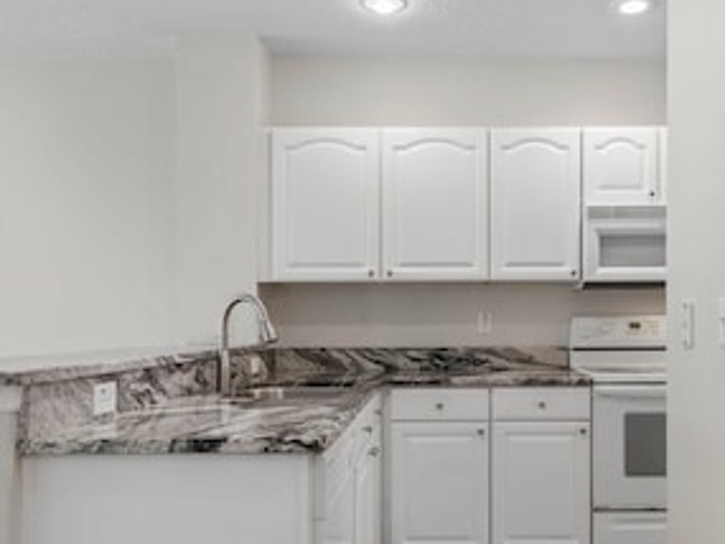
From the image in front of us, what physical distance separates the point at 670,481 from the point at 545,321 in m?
1.95

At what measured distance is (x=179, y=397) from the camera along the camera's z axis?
8.62 feet

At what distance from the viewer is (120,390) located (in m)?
2.18

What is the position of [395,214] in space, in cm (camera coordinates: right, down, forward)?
(18, -29, 379)

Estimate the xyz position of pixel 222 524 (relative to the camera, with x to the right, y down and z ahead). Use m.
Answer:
(-0.31, 0.57, 1.64)

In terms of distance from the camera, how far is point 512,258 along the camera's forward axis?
12.3ft

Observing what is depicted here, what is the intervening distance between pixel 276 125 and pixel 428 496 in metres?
2.14

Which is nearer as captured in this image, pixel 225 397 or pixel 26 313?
pixel 225 397

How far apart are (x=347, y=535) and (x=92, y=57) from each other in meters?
3.22

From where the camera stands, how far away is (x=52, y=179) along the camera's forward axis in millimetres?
4313

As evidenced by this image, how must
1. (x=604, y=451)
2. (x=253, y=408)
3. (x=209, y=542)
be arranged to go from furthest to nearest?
(x=604, y=451)
(x=253, y=408)
(x=209, y=542)

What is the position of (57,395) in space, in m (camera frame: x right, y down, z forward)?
(-0.72, 0.30, 1.81)

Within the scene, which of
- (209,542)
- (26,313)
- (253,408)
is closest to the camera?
(209,542)

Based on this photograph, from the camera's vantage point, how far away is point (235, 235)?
3777mm

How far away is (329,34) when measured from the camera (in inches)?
150

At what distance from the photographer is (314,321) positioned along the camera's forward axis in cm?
412

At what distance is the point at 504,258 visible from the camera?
375 centimetres

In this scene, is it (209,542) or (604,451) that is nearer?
(209,542)

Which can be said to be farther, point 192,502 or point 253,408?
point 253,408

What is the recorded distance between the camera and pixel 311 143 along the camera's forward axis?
3.85 m

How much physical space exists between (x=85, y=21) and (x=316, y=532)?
3.00 m

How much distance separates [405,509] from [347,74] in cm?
235

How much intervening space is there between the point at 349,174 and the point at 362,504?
1.81 meters
